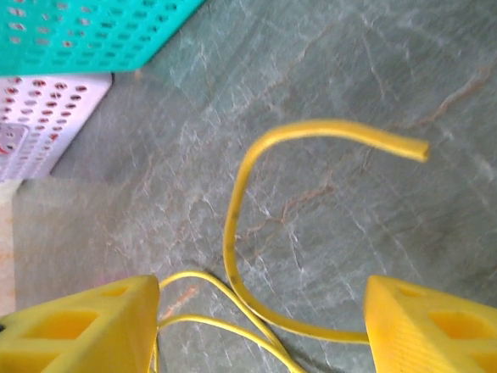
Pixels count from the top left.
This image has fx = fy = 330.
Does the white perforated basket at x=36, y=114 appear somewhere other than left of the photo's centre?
No.
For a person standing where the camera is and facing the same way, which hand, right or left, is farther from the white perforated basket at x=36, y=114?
Right.
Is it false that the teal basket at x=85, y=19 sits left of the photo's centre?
No.
